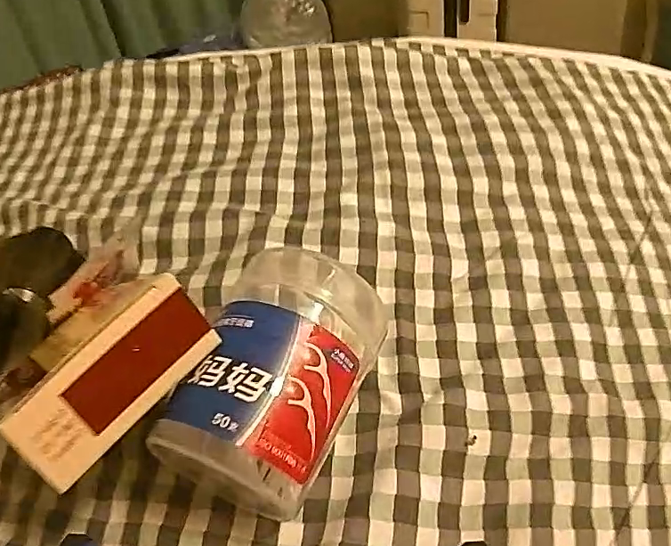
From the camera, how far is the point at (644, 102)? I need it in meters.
0.352 meters.
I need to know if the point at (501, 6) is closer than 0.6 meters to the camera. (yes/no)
No.
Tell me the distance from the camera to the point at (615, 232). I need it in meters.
0.281 meters.
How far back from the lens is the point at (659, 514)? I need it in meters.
0.180 meters.
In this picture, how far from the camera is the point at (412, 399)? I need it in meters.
0.222 meters.
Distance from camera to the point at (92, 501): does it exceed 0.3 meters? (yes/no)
No.
